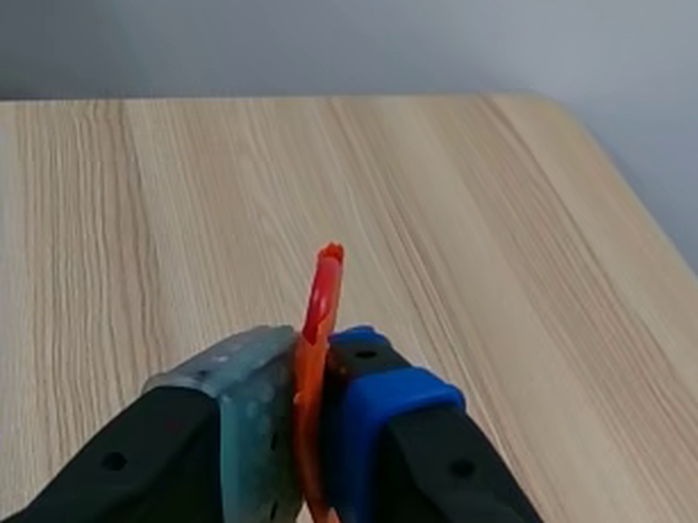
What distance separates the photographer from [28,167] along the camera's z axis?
635 mm

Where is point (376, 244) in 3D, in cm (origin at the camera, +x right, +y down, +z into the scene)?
(2.0, -1.1, 62.9)

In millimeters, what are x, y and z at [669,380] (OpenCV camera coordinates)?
(212, 79, 574)

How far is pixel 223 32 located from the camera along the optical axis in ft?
2.86

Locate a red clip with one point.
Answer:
(321, 333)

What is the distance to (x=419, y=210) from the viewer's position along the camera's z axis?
0.67 m

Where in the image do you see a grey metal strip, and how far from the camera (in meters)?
(255, 460), 0.112 meters

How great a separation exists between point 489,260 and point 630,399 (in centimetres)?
14.3

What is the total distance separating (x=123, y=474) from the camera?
86 mm

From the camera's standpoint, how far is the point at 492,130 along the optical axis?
2.494 ft

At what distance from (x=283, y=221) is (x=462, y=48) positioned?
277mm

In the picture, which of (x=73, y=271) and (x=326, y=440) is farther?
(x=73, y=271)

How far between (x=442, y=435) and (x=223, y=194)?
1.843 feet

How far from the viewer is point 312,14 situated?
0.83 m

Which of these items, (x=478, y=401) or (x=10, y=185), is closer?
(x=478, y=401)

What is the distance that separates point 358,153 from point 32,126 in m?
0.24

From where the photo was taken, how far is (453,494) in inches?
3.30

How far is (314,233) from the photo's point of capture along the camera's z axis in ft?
2.07
